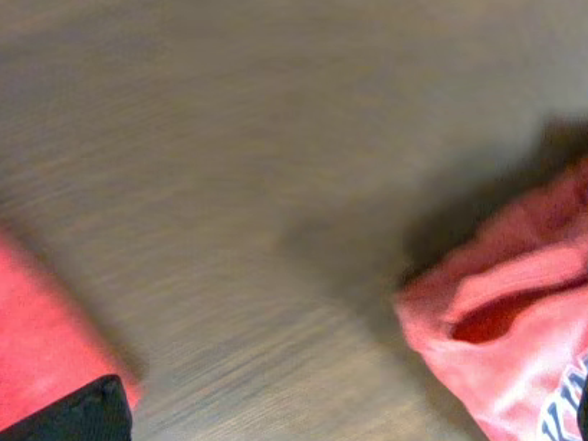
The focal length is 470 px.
Query: Next, the distance between the point at <75, 374> and the point at <407, 36>. Answer in cm.
Result: 30.4 cm
Query: How far does the point at <469, 377> lie from the point of view of this shot in cm?
Result: 27.2 cm
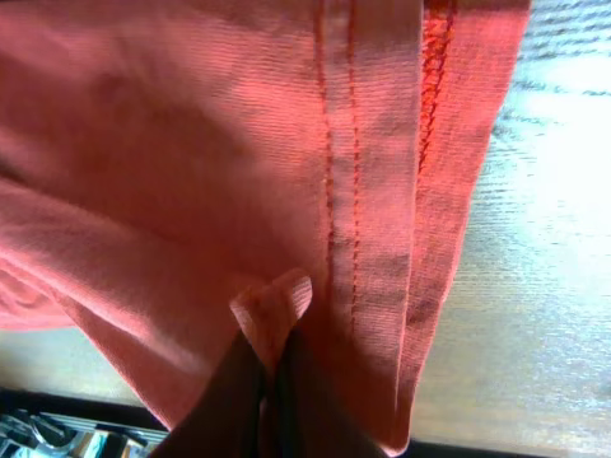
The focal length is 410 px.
Query: Next, the distance between the point at <593, 417> and the point at <243, 407>. Answer in cm.
Result: 28.4 cm
Query: How far does the point at <36, 415> lie from the point of view of this shot in cm?
Result: 48.8 cm
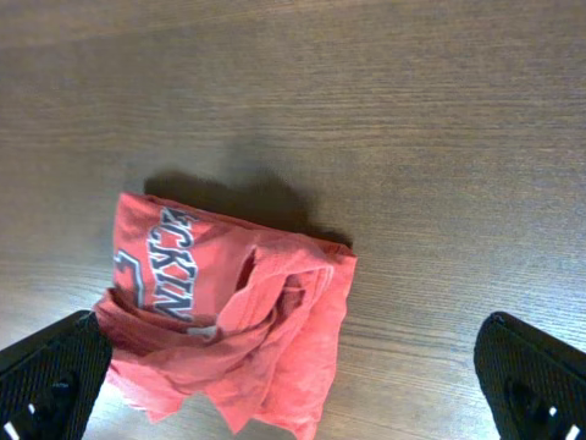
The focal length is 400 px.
Query: Next, the distance between the point at <347, 391> and the point at <173, 318>. Answer in cm.
Result: 16.6 cm
Query: How far does the point at <452, 248> lie from the point of view of this shot in cm?
Result: 30.1 cm
